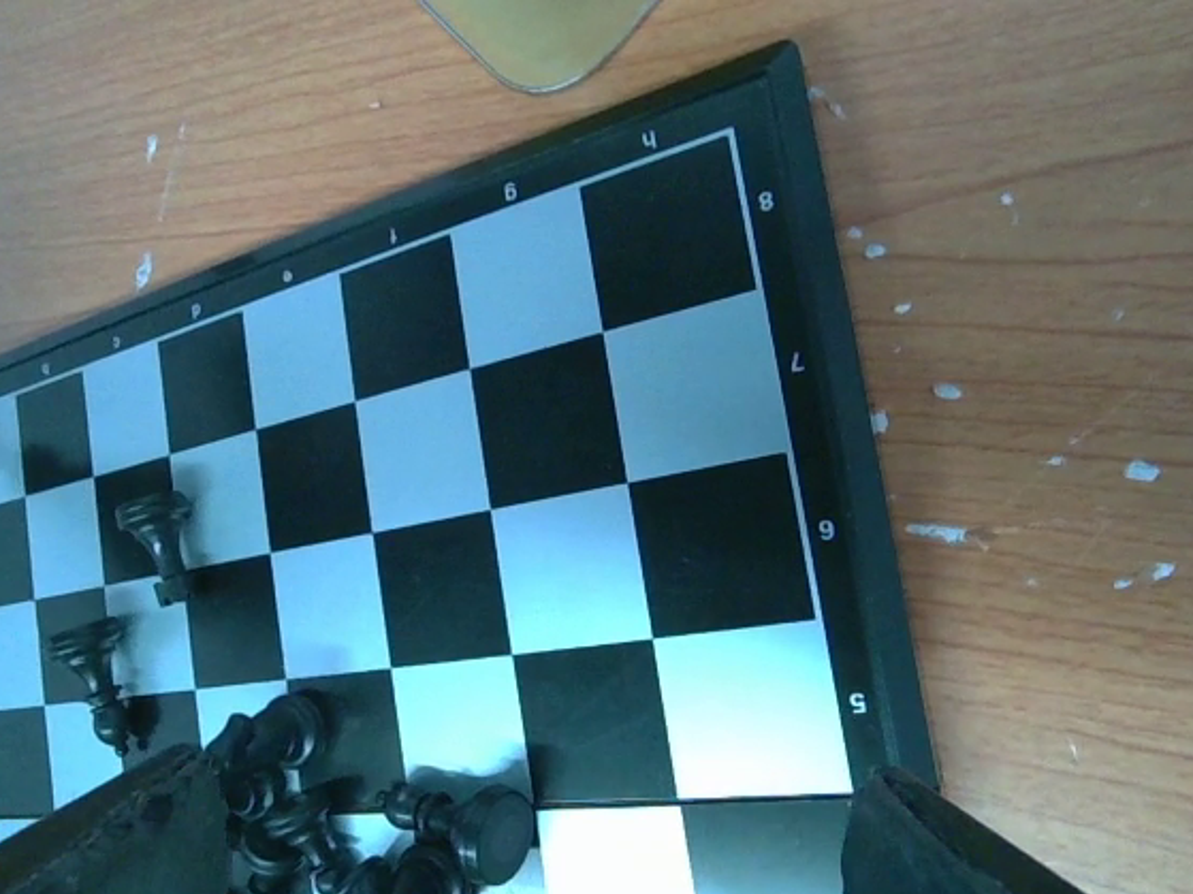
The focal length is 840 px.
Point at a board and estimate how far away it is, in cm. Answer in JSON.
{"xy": [515, 436], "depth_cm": 18.0}
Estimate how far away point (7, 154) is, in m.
0.285
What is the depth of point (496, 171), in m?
0.183
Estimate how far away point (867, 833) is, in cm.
8.8
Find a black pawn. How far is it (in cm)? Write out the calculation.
Location: (154, 517)
Edge pixels: (149, 495), (175, 603)
Span in pixels = sqrt((175 - 149)^2 + (603 - 495)^2) = 111 px
Real span ≈ 2.8 cm
Depth = focal length * real span / span in pixels = 840 * 2.8 / 111 = 21.2 cm
